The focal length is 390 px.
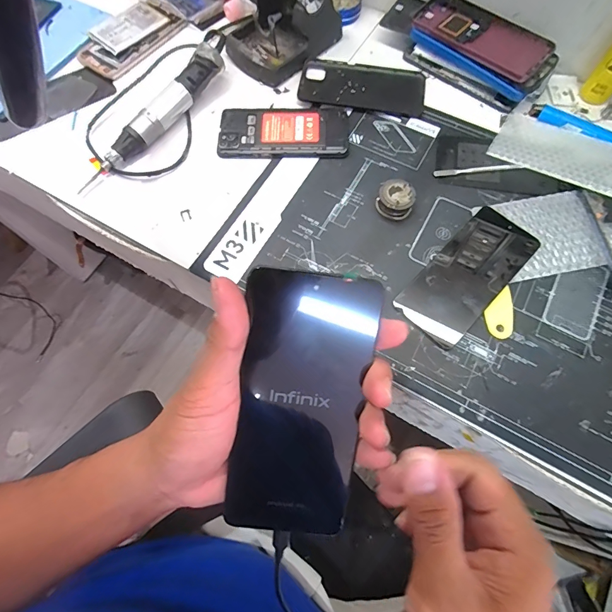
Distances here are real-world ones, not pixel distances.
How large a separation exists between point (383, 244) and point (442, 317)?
0.325 ft

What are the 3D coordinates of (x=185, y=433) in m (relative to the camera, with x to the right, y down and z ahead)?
(-0.061, 0.064, 0.195)

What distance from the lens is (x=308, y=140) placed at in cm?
46.1

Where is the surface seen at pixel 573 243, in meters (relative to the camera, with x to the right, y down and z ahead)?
(0.285, -0.067, 0.410)

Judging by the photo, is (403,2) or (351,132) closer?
(351,132)

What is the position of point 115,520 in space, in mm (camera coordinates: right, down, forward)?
(-120, 135, 242)

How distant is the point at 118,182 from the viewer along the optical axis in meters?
0.45

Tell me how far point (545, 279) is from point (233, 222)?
336mm

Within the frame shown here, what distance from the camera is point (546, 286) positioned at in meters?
0.40

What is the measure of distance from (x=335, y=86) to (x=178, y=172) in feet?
0.77

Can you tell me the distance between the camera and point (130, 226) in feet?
1.40

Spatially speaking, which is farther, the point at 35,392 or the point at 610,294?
the point at 35,392

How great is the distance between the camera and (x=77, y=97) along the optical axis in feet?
1.65

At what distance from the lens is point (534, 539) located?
18.4 cm

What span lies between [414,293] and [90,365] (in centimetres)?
113.7

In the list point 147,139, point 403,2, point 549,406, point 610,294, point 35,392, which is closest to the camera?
point 549,406

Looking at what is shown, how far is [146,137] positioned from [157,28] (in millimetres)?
206

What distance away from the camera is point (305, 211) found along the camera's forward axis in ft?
1.42

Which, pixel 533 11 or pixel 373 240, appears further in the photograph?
pixel 533 11

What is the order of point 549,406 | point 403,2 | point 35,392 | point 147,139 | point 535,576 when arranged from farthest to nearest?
point 35,392
point 403,2
point 147,139
point 549,406
point 535,576

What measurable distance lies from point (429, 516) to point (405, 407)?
0.24 meters

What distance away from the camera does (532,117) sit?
1.582 feet

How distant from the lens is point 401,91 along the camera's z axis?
0.50m
